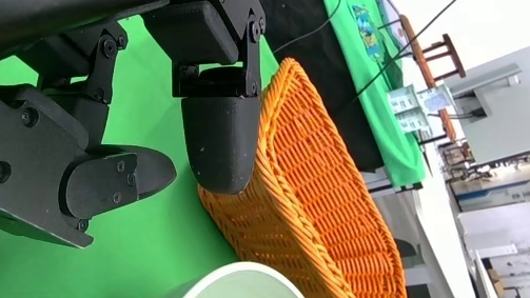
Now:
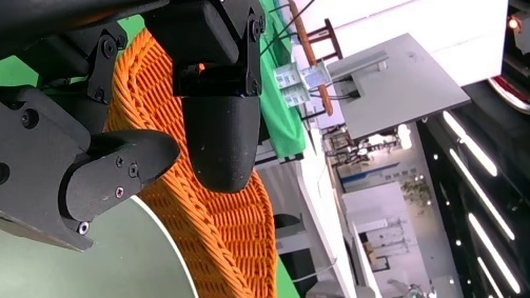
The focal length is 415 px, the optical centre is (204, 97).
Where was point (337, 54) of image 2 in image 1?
[459, 71]
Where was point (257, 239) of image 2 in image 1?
[386, 292]
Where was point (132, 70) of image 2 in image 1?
[268, 136]
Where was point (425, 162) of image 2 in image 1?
out of view
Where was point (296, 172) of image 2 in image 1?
[414, 202]
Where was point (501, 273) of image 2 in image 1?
out of view
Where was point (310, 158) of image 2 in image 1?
[428, 184]
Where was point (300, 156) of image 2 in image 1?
[419, 185]
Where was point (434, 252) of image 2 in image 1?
out of view
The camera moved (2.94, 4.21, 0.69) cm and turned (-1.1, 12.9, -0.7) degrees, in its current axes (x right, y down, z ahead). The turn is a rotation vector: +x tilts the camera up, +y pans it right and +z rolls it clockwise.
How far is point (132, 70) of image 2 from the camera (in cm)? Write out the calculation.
In image 1: (268, 136)
Lens distortion: small
Without the rotation = (268, 136) rotated by (1.1, -12.9, 0.7) degrees = (174, 128)
Disparity in y = 128 − 70 = 58 px
Pixels from centre = 128 − 97 = 31 px
Depth = (focal length × move down − pixels from centre × move ahead) / disparity = (415 × 4.21 − 31 × 0.69) / 58 = (1747.15 − 21.39) / 58 = 1725.76 / 58 = 29.8 cm
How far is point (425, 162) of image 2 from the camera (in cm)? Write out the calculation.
In image 1: out of view, so can't triangulate
Estimated depth ≈ 538.9 cm
